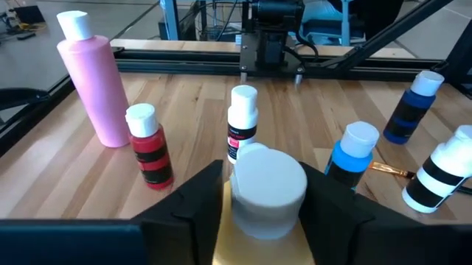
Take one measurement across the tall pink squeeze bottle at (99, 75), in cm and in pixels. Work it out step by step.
Physical size ≈ 4.9 cm
Endpoints: (75, 87), (116, 68)
Size in pixels = √((116 − 75)² + (87 − 68)²) = 45 px
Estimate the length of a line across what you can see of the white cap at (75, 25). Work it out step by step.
Physical size ≈ 2.6 cm
Endpoints: (62, 29), (89, 22)
Size in pixels = √((89 − 62)² + (29 − 22)²) = 28 px
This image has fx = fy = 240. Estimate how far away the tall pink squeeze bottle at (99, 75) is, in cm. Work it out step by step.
Depth = focal length × physical size ÷ size in pixels = 240 × 4.9 ÷ 45 = 26.1 cm
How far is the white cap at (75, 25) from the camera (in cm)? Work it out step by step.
Depth = focal length × physical size ÷ size in pixels = 240 × 2.6 ÷ 28 = 22.3 cm
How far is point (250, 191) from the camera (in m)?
0.08
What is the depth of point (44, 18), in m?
3.63
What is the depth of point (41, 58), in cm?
262.5
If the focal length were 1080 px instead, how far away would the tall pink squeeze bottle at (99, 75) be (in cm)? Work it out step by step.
Depth = focal length × physical size ÷ size in pixels = 1080 × 4.9 ÷ 45 = 117.6 cm
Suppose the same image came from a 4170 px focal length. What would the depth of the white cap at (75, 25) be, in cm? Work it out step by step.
Depth = focal length × physical size ÷ size in pixels = 4170 × 2.6 ÷ 28 = 387.2 cm
